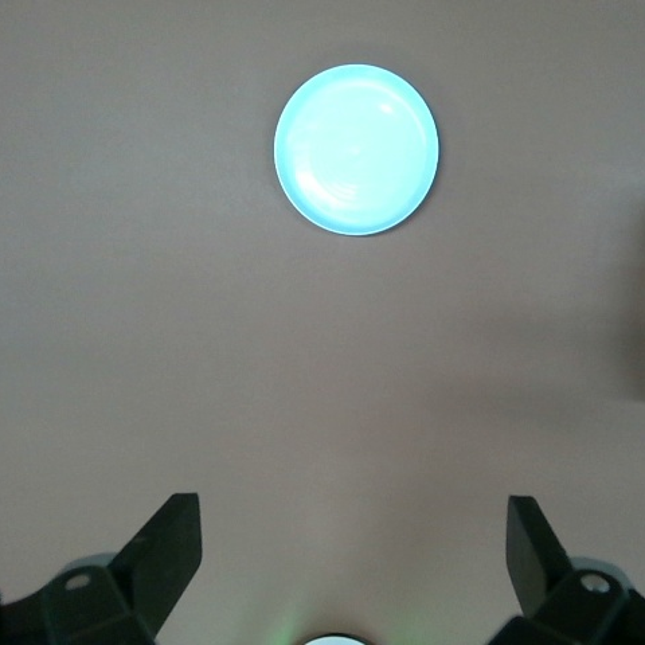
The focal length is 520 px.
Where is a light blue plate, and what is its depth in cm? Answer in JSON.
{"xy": [356, 140], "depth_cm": 59.4}
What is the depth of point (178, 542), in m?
0.135
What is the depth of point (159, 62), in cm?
59.4
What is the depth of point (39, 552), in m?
0.704
